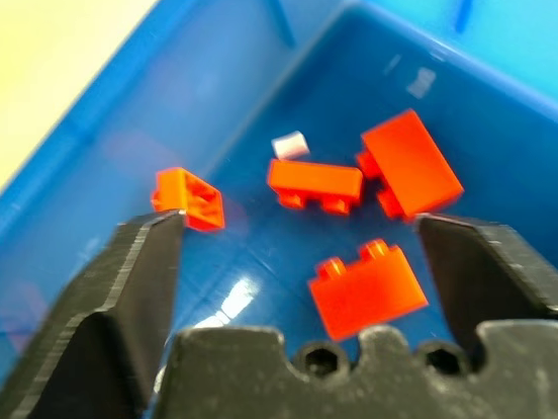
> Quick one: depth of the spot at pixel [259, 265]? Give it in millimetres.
Estimated at 158 mm.
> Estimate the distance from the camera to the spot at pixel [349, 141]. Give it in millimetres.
Somewhere near 165 mm.
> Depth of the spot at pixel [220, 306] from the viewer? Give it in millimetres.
The camera is 157 mm from the spot at pixel [220, 306].
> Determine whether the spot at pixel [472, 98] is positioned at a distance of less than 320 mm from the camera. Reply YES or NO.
YES
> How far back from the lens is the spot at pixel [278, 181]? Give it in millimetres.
150 mm.
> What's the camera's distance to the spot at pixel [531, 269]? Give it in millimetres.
About 65 mm from the camera.
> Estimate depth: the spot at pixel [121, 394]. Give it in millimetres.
Estimated at 64 mm.
